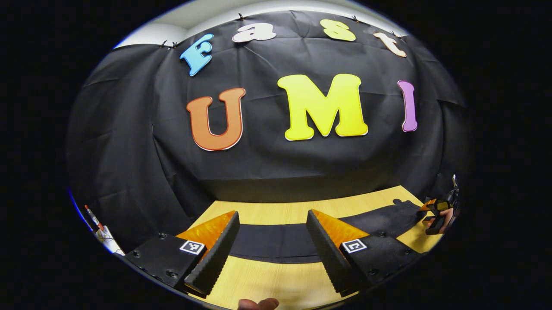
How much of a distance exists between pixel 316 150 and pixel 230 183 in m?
0.415

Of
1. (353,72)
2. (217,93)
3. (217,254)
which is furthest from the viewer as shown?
(217,93)

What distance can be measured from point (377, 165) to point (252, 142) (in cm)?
56.5

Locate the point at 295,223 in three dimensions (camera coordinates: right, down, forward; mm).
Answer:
(81, 296, 487)

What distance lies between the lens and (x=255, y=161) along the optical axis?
1.849 feet

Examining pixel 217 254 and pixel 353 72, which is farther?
pixel 353 72

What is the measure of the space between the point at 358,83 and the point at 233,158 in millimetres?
637

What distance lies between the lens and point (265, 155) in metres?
0.551

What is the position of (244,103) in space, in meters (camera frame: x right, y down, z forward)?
(-0.125, -0.251, 0.504)

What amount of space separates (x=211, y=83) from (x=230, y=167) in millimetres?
455

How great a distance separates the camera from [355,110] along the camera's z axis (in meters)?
0.443

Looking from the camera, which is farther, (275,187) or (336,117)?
(275,187)

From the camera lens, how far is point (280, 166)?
0.556m

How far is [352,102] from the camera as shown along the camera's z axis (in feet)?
1.426

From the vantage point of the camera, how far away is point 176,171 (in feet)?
2.077

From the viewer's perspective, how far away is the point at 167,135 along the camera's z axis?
22.07 inches

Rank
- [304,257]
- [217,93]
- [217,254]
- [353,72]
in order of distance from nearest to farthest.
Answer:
1. [217,254]
2. [304,257]
3. [353,72]
4. [217,93]

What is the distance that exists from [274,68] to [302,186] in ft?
1.896

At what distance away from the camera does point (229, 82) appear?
1.607ft

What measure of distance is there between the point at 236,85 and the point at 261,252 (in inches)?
28.39

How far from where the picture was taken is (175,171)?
0.632 metres

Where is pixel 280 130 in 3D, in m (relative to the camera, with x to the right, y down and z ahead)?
(0.021, -0.119, 0.515)

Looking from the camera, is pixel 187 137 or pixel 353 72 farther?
pixel 187 137
